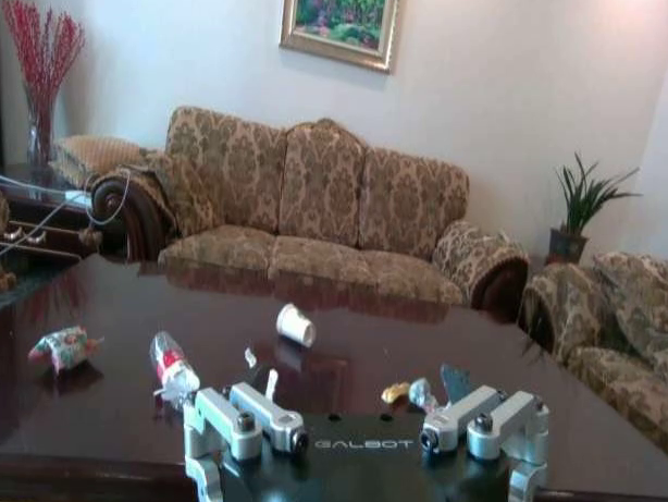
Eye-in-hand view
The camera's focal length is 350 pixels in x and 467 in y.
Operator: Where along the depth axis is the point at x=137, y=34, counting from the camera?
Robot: Roughly 243 centimetres.
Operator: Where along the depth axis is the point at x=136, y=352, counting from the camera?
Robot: Roughly 85 centimetres.
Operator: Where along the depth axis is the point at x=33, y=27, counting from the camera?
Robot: Roughly 218 centimetres.
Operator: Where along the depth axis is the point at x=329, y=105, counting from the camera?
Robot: Roughly 263 centimetres.
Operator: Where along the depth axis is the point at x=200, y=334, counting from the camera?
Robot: Roughly 98 centimetres.
